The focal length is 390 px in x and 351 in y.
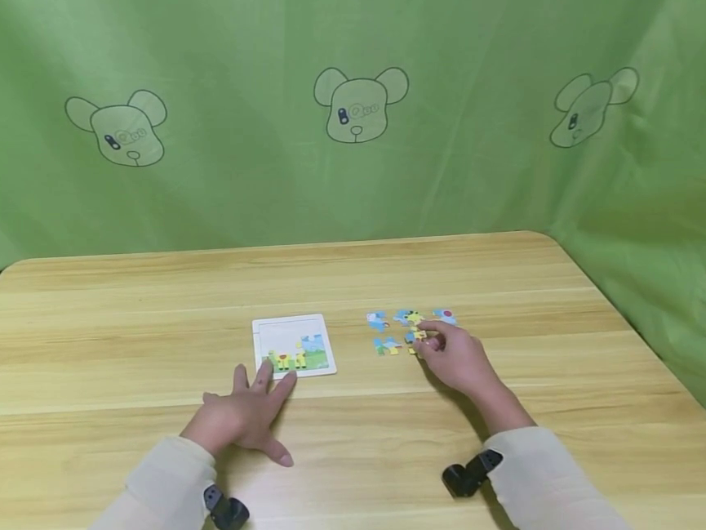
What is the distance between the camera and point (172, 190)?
0.568 metres

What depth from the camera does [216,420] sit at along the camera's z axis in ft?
1.199

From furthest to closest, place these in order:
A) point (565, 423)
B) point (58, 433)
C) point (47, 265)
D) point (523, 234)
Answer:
point (523, 234) → point (47, 265) → point (565, 423) → point (58, 433)

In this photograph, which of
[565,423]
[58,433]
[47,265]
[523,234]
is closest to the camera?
[58,433]

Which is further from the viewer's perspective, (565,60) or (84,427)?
(565,60)

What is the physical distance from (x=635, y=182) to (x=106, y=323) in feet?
2.628

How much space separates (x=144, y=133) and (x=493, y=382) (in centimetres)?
54.9

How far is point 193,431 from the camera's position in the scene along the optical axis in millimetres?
360

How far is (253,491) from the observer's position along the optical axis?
429mm

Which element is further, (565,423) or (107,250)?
(107,250)

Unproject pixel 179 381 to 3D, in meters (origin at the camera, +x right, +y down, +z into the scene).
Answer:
(-0.233, 0.177, 0.503)

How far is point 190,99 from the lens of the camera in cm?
46.8

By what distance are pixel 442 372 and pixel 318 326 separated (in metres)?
0.186

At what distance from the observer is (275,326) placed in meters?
0.589

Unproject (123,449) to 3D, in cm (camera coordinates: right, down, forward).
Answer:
(-27.4, 24.8, 43.3)

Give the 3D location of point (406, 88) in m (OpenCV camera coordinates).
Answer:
(0.068, -0.257, 0.542)

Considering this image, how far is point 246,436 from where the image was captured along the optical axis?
392 millimetres

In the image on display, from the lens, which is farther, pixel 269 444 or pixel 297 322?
pixel 297 322

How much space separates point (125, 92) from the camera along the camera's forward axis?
17.31 inches

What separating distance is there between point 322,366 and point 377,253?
264mm

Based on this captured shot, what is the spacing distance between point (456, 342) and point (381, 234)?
0.299m

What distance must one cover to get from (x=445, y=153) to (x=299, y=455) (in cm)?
51.9

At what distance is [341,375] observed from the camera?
54.5cm
